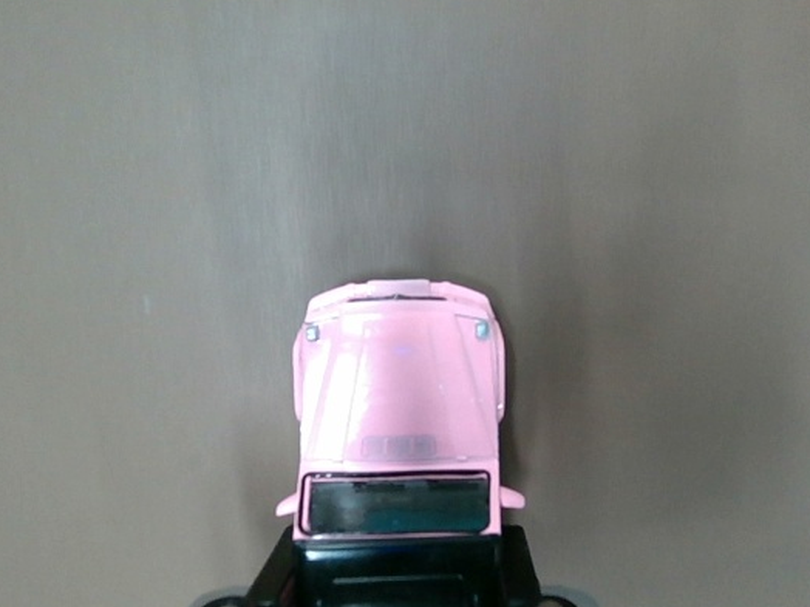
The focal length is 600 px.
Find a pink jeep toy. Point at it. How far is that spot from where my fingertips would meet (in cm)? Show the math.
Where the fingertips would meet: pixel (403, 555), depth ≈ 16.4 cm
Pink jeep toy: pixel (399, 357), depth ≈ 13.8 cm
Forward = object depth - fingertip depth = 13.8 - 16.4 = -2.6 cm
Right of the fingertips ≈ 0.1 cm
Down from the fingertips ≈ -5.6 cm
Distance = √(forward² + right² + down²) = √((-2.6)² + 0.1² + (-5.6)²) = 6.2 cm
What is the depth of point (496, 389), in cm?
14.4
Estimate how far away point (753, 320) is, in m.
0.16
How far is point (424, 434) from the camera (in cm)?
13.6
